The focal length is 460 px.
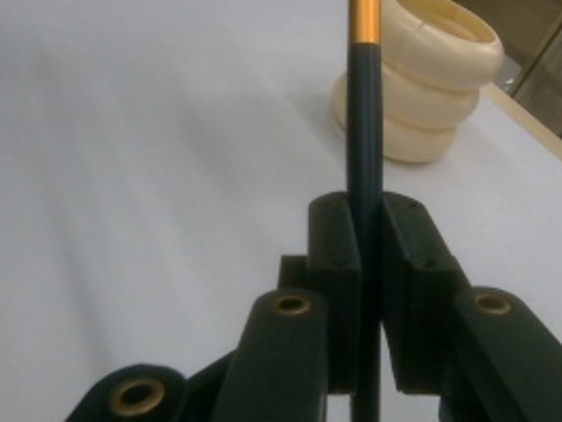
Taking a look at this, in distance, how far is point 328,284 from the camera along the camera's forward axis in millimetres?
70

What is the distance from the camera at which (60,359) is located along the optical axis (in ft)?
0.607

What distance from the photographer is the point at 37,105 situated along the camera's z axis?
0.274 metres

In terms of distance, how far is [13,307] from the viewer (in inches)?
7.62

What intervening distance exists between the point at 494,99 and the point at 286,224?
401 millimetres

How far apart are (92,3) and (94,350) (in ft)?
0.952

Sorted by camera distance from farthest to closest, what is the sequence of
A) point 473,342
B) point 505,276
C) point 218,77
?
point 218,77 > point 505,276 > point 473,342

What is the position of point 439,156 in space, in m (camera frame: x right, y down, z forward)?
(0.120, -0.041, 0.342)

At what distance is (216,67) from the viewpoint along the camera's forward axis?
35.7cm

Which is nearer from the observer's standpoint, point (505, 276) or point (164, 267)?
point (164, 267)

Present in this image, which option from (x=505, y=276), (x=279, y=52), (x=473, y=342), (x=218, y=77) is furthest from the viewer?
(x=279, y=52)

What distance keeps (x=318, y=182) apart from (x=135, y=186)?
0.365ft

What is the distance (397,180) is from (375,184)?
0.247 meters

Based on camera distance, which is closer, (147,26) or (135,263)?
(135,263)

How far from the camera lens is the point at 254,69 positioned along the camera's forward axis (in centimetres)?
37.2

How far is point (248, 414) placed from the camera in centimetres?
4.7

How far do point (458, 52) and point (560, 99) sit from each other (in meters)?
1.291

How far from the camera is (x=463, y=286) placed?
67mm

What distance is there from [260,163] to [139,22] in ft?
0.554

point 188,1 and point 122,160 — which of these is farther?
point 188,1

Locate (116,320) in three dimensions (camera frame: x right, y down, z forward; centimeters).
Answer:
(-6.9, 4.6, 20.1)

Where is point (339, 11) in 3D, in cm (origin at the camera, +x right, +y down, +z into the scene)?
(6.6, -22.5, 51.2)

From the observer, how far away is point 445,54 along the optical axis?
27.5cm
